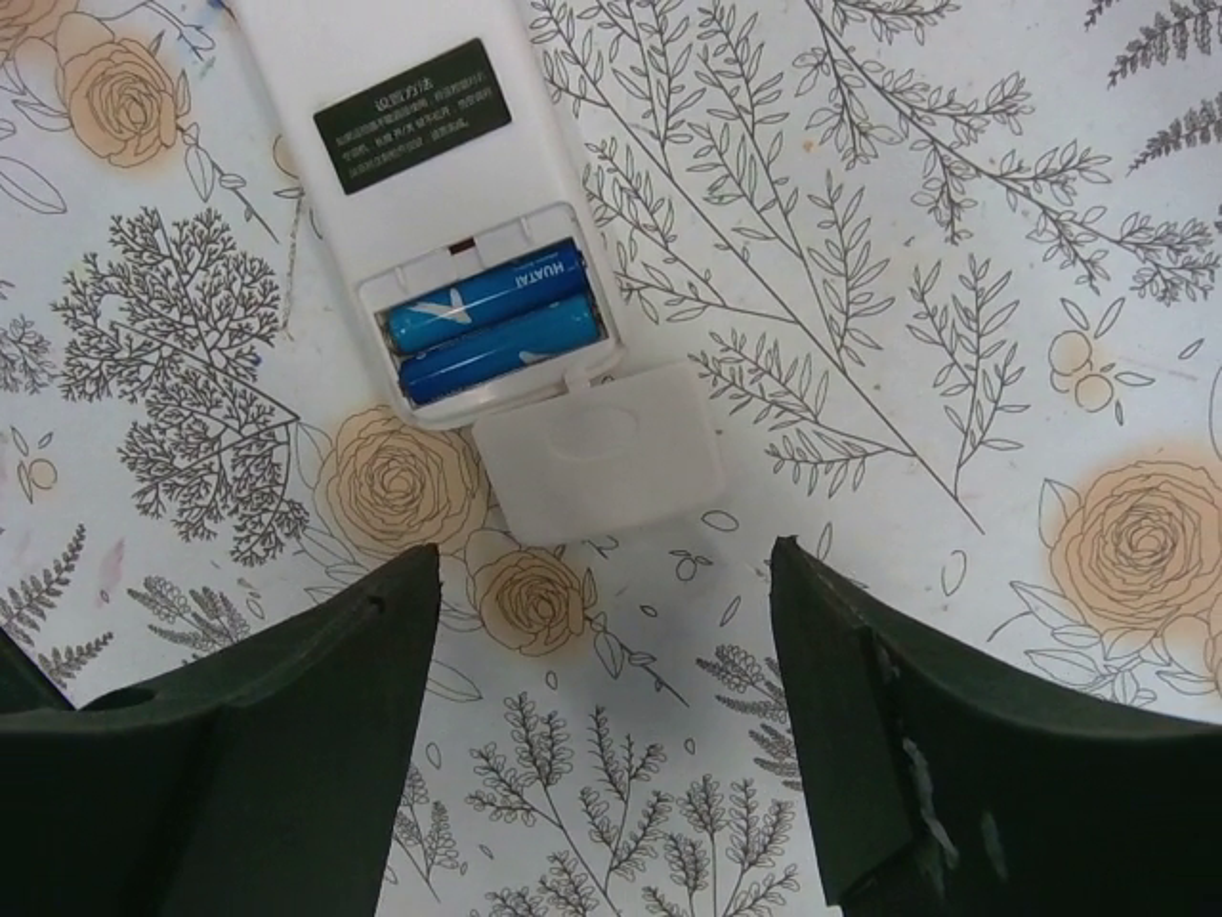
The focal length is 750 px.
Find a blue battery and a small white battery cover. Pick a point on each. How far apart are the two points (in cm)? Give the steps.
Blue battery: pixel (548, 276), depth ≈ 15.3 cm
Small white battery cover: pixel (604, 459), depth ≈ 16.8 cm
Offset in the image plane ≈ 3.9 cm
Depth offset = 16.8 − 15.3 = 1.5 cm
Straight-line distance = √(offset in the image plane² + depth offset²) = √(3.9² + 1.5²) = 4.2 cm
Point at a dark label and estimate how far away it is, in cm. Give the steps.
Pixel: (443, 104)
Edges: (330, 154), (495, 79)
Size in the image = √((495 − 330)² + (154 − 79)²) = 181 px
Actual size ≈ 3.6 cm
Distance = focal length × actual size / size in the image = 750 × 3.6 / 181 = 14.9 cm
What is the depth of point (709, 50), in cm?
15.7
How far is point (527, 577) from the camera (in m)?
0.179
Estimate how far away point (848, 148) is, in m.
0.159
